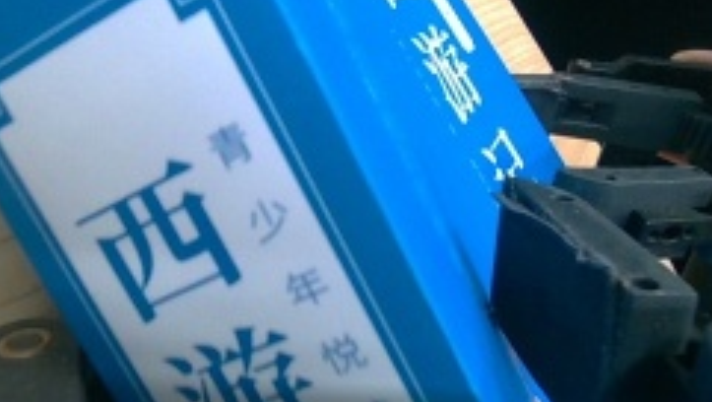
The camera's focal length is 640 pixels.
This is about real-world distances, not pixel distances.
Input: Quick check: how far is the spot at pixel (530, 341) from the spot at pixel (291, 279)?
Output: 40 millimetres
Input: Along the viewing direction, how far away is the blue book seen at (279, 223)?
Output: 60 millimetres
